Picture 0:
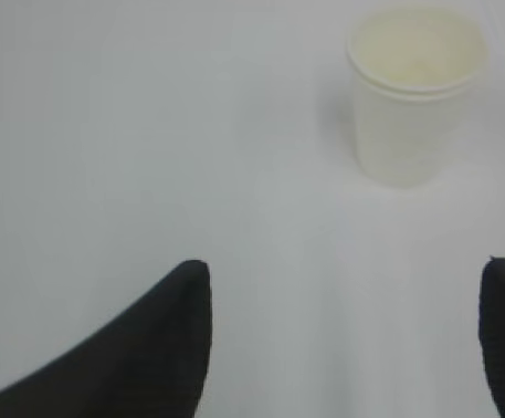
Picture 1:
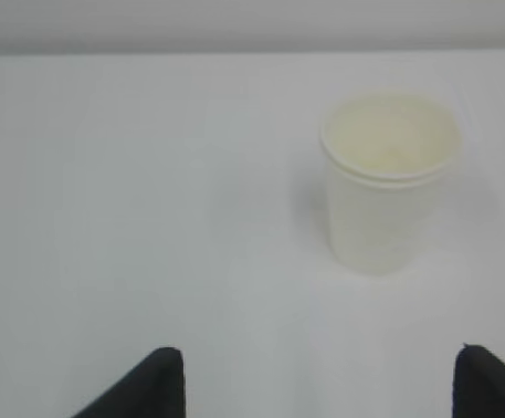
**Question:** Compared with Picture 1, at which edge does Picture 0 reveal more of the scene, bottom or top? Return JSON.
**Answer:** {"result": "bottom"}

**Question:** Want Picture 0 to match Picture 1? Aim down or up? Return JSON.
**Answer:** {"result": "up"}

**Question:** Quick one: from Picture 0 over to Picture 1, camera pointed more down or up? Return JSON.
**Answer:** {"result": "up"}

